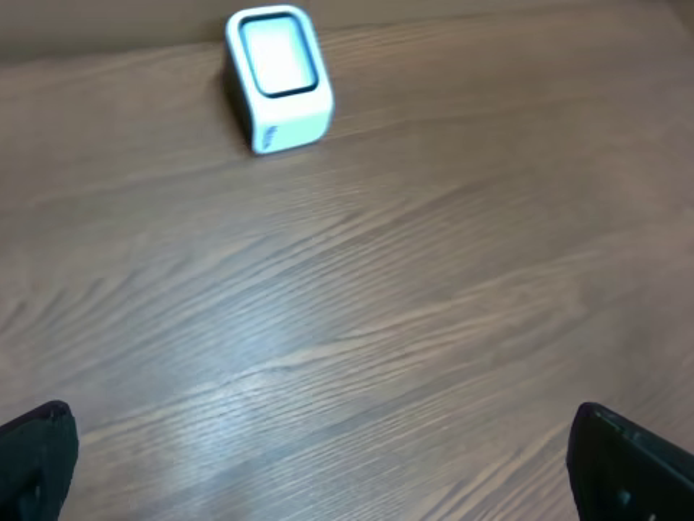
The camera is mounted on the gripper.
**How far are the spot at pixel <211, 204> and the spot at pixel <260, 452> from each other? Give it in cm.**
Roughly 24 centimetres

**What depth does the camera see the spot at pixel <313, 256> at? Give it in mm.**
Roughly 481 millimetres

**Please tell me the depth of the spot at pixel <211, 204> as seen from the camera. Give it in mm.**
Roughly 467 millimetres

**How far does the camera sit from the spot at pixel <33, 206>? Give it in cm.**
Roughly 41 centimetres

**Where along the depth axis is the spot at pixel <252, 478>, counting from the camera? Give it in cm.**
Roughly 39 centimetres

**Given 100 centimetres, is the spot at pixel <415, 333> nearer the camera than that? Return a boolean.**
True

